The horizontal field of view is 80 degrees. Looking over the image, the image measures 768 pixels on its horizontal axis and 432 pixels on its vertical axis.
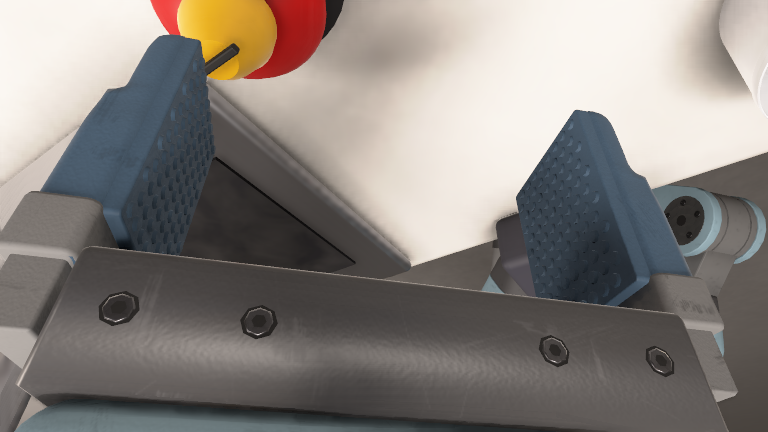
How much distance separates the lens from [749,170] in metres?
1.405

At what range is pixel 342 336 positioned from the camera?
63 mm

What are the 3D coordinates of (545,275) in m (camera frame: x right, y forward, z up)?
(0.044, 0.125, -0.016)

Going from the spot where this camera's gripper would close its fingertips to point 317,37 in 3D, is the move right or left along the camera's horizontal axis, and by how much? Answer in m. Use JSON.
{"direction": "left", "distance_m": 0.035}

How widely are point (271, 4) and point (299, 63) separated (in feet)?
0.125

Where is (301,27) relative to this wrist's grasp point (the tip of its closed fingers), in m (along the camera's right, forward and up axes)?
(-0.042, 0.101, 0.071)

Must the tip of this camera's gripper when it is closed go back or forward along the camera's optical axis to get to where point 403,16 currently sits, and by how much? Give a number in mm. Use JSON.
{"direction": "forward", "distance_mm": 146}

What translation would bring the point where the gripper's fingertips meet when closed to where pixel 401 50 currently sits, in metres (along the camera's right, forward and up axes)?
(0.011, 0.164, 0.082)

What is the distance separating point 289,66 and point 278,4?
0.038 meters

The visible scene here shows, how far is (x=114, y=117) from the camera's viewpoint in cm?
8.7

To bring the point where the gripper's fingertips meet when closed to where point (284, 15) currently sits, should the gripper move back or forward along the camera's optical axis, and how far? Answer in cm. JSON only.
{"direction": "forward", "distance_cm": 9.3}

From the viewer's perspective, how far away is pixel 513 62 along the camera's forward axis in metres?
0.299

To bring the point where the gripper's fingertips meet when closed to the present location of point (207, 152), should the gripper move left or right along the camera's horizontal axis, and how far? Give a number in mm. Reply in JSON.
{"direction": "left", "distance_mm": 49}

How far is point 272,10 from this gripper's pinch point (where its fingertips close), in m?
0.128

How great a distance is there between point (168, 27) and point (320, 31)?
77 mm

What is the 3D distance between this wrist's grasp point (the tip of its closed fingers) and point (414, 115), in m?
0.213

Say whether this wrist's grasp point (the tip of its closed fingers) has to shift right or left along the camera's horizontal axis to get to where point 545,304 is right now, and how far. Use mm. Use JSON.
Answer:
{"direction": "right", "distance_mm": 26}

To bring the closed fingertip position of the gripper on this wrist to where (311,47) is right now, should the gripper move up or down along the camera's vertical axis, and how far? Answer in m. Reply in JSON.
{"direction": "up", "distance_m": 0.065}

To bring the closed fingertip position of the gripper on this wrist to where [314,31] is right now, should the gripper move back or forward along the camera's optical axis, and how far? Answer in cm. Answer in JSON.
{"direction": "forward", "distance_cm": 10.5}

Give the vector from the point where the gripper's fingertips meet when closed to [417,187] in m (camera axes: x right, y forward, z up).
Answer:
(0.029, 0.270, 0.001)
